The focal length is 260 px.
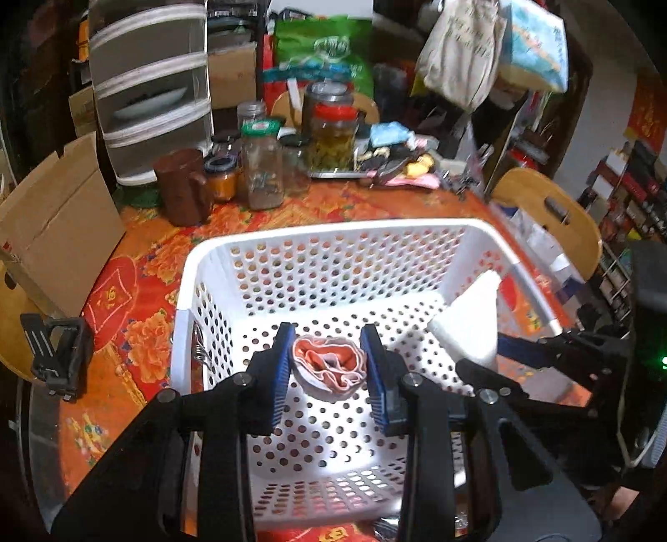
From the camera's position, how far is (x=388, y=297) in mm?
305

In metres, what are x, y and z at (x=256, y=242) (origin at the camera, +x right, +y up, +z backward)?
(-0.059, 0.017, -0.210)

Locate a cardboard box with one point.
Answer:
(54,217)

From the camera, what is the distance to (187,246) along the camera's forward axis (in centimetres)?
35.7

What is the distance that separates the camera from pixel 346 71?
0.736 meters

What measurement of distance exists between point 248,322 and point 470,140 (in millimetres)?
844

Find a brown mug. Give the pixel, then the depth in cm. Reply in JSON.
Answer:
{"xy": [184, 188], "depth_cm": 34.0}

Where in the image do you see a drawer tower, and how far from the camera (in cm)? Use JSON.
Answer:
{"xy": [150, 88], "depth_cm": 28.4}

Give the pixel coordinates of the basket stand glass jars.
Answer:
[263, 167]

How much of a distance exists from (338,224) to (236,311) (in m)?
0.137

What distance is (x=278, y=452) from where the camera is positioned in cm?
18.5

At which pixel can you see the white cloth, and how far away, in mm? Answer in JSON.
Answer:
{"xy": [475, 325], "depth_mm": 162}

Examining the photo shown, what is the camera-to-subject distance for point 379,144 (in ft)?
1.704

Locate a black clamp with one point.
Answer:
(58, 359)

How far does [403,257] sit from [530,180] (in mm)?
627

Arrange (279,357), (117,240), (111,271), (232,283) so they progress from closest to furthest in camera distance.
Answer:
(279,357) < (232,283) < (111,271) < (117,240)

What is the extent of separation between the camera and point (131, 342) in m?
0.243

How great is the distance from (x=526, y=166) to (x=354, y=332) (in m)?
2.095

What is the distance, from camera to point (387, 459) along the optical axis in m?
0.182

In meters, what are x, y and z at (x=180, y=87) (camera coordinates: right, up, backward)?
(-0.264, 0.317, -0.324)

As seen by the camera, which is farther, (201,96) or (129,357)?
(201,96)

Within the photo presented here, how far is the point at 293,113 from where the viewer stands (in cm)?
78.2

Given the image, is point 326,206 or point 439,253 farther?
point 326,206
